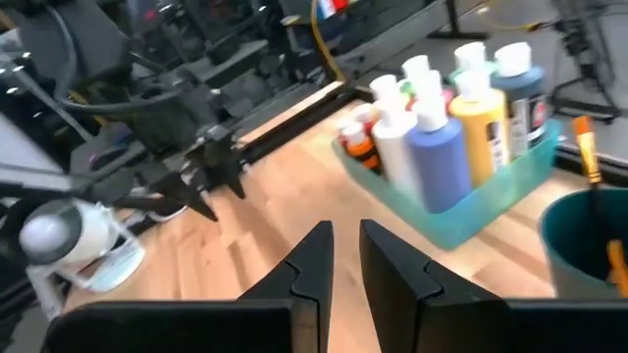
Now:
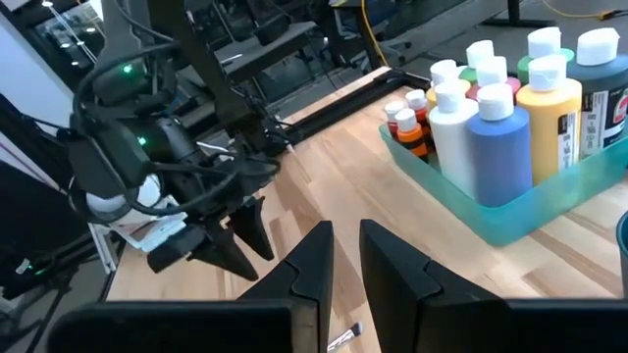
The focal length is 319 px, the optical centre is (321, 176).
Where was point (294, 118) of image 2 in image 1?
[251, 136]
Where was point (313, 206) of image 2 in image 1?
[272, 226]
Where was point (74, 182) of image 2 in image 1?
[4, 223]
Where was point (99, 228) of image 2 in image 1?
[40, 271]
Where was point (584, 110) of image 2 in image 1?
[509, 116]
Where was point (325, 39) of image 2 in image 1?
[281, 56]
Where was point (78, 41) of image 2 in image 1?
[15, 67]
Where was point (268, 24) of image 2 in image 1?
[220, 43]
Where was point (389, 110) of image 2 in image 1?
[340, 124]
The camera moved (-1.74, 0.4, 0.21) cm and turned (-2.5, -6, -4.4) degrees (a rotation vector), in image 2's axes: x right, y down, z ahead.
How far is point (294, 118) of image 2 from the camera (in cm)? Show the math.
Same point in image 1: (251, 136)
Lens distortion: small
Without the rotation = (251, 136) rotated by (2.5, 6, 4.4) degrees = (289, 119)
Shift in x = 289 - 294 = -5 px, too small to triangulate
Estimated depth ≈ 85.2 cm
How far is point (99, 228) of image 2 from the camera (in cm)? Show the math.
Same point in image 1: (40, 271)
Lens distortion: small
Without the rotation = (40, 271) rotated by (2.5, 6, 4.4) degrees = (92, 231)
Shift in x = 92 - 99 = -7 px, too small to triangulate
Estimated depth ≈ 63.0 cm
